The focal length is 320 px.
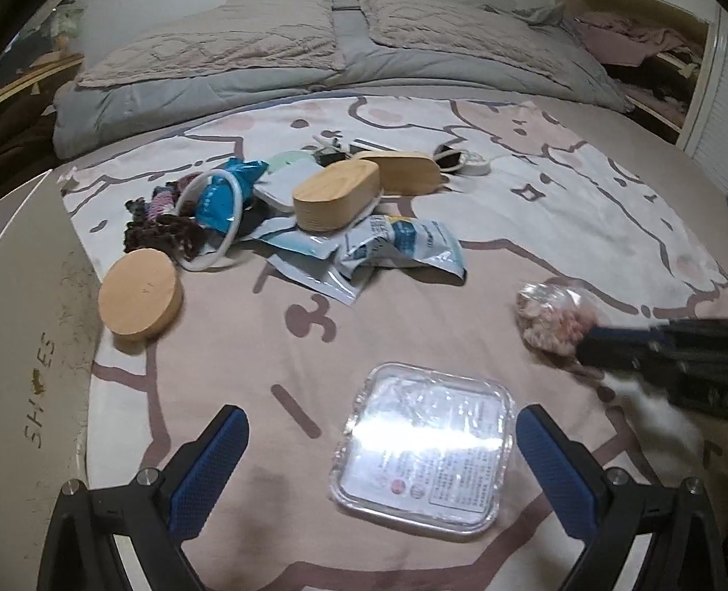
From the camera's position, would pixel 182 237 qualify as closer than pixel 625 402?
No

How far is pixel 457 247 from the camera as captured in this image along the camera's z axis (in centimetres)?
22.0

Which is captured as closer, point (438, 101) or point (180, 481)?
point (180, 481)

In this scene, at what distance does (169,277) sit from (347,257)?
0.12 m

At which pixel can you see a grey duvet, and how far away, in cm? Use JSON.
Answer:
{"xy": [361, 65], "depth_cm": 65.5}

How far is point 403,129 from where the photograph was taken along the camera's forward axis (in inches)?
15.83

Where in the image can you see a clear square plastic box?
(427, 444)

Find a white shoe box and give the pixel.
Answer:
(18, 324)

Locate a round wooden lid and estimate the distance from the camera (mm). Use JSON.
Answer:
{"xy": [141, 300], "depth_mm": 178}

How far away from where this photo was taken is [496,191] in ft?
0.96

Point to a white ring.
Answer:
(216,220)

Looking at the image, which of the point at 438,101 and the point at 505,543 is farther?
the point at 438,101

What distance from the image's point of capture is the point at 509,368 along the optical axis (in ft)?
0.53

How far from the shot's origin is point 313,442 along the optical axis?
0.453ft

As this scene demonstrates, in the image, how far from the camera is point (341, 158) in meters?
0.29

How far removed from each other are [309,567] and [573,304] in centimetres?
20.3

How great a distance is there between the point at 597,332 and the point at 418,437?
114 mm

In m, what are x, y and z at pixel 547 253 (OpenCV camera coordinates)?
(0.150, -0.037, 0.231)

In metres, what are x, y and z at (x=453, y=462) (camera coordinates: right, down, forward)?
(0.038, 0.072, 0.121)

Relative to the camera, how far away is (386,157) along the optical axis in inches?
10.57

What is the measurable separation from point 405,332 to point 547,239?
16.6cm

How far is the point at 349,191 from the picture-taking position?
0.699 feet

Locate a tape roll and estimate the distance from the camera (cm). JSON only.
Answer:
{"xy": [474, 166], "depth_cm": 31.4}
